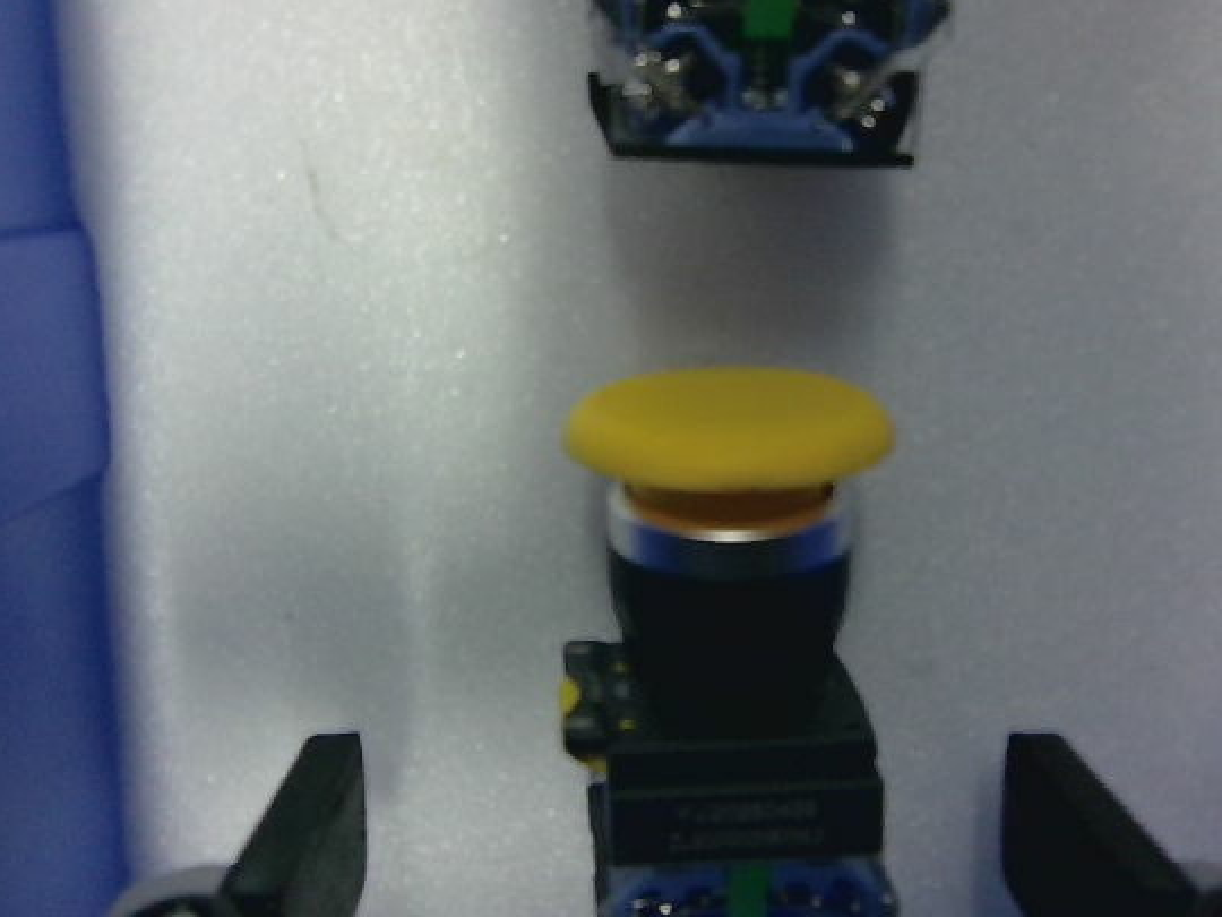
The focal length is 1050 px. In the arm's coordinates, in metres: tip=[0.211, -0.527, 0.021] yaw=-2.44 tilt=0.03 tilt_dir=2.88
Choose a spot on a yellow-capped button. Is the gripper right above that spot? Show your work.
Yellow-capped button: at (720, 429)
Spot straight below the gripper: (693, 754)
Offset right in the picture: about 0.000 m
Offset up in the picture: about 0.056 m
Picture right, in the arm's axes = (cos(yaw), sin(yaw)) = (cos(-2.44), sin(-2.44)) = (-0.764, -0.645)
Picture up, in the arm's axes = (-sin(yaw), cos(yaw)) = (0.645, -0.764)
Move = offset right * picture right + offset up * picture up = 0.000 * (-0.764, -0.645) + 0.056 * (0.645, -0.764) = (0.036, -0.043) m
Target = tip + move = (0.211, -0.527) + (0.036, -0.043) = (0.247, -0.570) m
Distance to move = sqrt(0.036^2 + (-0.043)^2) = 0.056 m
Lined up (within 0.02 m)? 0.056 >= 0.02, so no
